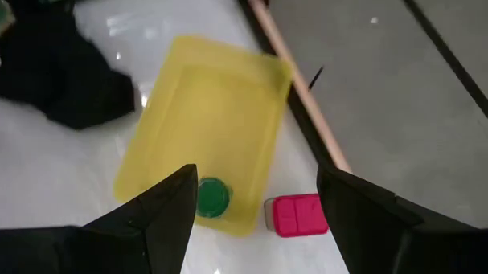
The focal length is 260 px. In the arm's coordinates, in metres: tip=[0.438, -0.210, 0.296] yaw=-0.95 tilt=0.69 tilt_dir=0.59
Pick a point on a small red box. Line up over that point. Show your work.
Small red box: pixel (298, 214)
Where the gripper would land: (237, 207)
Error right in the image: about 0.069 m
Error up in the image: about -0.011 m
Image right, in the arm's axes = (cos(yaw), sin(yaw)) = (cos(-0.95), sin(-0.95)) = (0.582, -0.813)
Image up, in the arm's axes = (-sin(yaw), cos(yaw)) = (0.813, 0.582)
Move = error right * image right + error up * image up = 0.069 * (0.582, -0.813) + (-0.011) * (0.813, 0.582) = (0.031, -0.062) m
New position = tip + move = (0.438, -0.210) + (0.031, -0.062) = (0.469, -0.272) m
Distance to move = sqrt(0.031^2 + (-0.062)^2) = 0.069 m
Lined up before moving (within 0.02 m)? 0.069 >= 0.02, so no
